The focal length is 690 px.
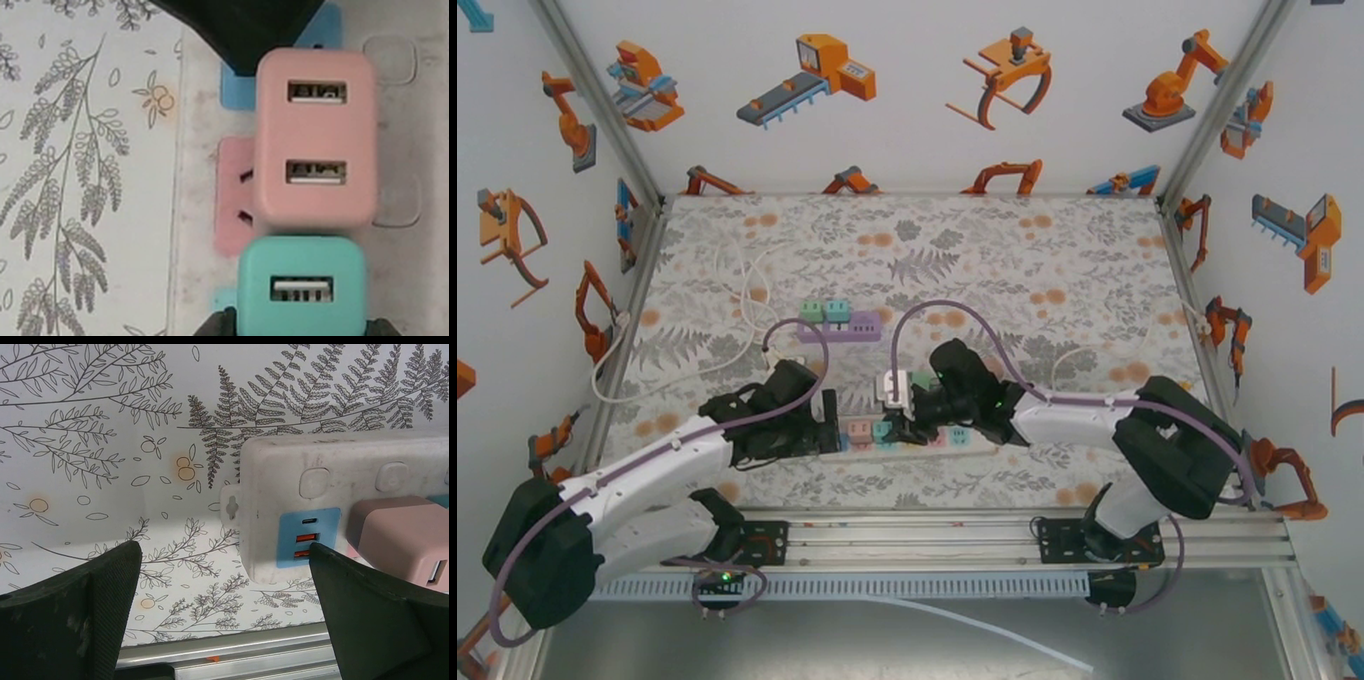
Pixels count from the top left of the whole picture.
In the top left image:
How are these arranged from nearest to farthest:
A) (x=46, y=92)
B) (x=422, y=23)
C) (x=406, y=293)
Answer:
(x=406, y=293)
(x=422, y=23)
(x=46, y=92)

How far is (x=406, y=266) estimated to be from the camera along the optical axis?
0.178 meters

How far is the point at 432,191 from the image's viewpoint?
184 mm

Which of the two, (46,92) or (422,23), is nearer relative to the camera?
(422,23)

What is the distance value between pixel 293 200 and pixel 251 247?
0.013 metres

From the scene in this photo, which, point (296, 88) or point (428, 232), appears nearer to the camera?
point (296, 88)

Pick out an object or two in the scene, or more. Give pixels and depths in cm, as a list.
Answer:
- socket strip [423, 177]: 18.6 cm

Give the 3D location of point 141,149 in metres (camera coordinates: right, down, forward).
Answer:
(-0.026, -0.005, 0.226)

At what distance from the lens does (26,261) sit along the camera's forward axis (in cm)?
21.7

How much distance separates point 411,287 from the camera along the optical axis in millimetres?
176

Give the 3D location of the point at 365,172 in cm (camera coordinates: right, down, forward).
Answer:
(2.9, 0.1, 13.8)

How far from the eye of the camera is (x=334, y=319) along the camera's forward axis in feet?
0.426

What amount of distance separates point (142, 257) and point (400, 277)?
81 millimetres

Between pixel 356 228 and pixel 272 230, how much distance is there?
18 millimetres

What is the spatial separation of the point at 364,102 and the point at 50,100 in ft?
0.407

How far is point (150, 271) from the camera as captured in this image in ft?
0.700

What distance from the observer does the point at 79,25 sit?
24.2 centimetres

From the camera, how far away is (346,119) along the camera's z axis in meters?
0.142
